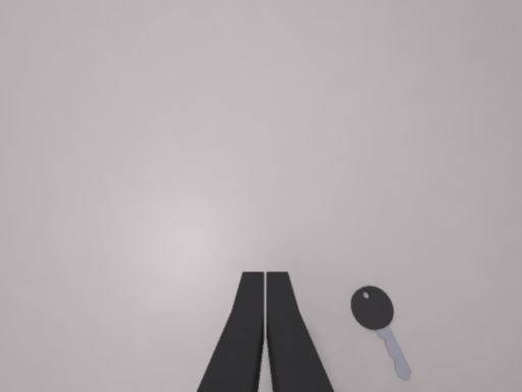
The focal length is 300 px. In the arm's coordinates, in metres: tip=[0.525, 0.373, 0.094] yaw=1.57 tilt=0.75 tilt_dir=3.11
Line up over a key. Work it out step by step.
Key: pixel (379, 321)
Where the gripper would land if lowered straight down: (262, 302)
Gap right in the image ≈ 0.070 m
Gap up in the image ≈ -0.010 m
Image right, in the arm's axes = (cos(yaw), sin(yaw)) = (cos(1.57), sin(1.57)) = (0.001, 1.000)
Image up, in the arm's axes = (-sin(yaw), cos(yaw)) = (-1.000, 0.001)
Move = gap right · image right + gap up · image up = 0.070 · (0.001, 1.000) + (-0.010) · (-1.000, 0.001) = (0.010, 0.070) m
New position = tip + move = (0.525, 0.373) + (0.010, 0.070) = (0.535, 0.443) m
Distance to move = √(0.010² + 0.070²) = 0.071 m
Lined up already (within 0.02 m)? 0.071 ≥ 0.02, so no
